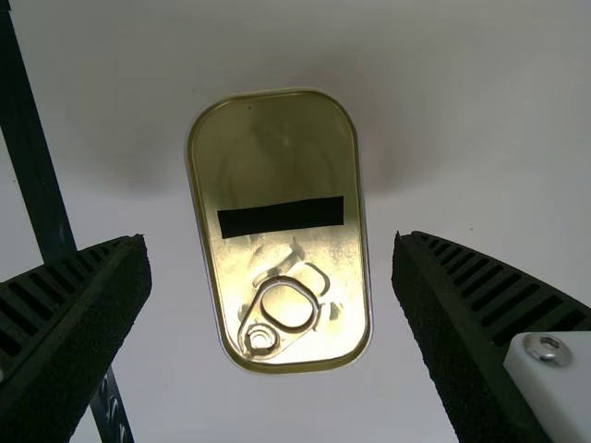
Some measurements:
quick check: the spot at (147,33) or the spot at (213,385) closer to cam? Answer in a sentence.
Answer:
The nearer one is the spot at (147,33).
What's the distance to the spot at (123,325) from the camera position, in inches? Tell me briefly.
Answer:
3.9in from the camera.
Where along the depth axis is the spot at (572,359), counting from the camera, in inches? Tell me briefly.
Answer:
Roughly 2.3in.
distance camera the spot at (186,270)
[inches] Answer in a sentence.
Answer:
The depth is 7.0in.
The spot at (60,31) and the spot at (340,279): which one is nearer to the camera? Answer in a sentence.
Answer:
The spot at (340,279) is nearer.
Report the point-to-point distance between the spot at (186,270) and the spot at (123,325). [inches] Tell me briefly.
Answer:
Just about 3.2in.
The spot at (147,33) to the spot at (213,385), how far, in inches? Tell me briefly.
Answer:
About 6.9in apart.
